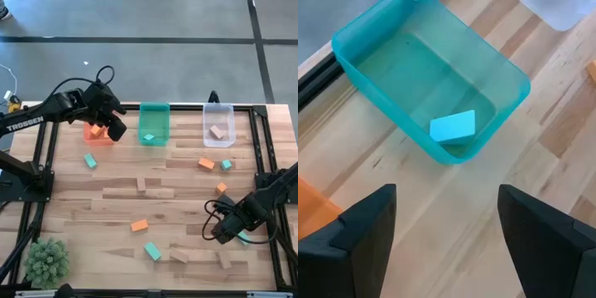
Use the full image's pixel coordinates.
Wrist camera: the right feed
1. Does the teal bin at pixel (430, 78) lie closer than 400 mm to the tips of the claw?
yes
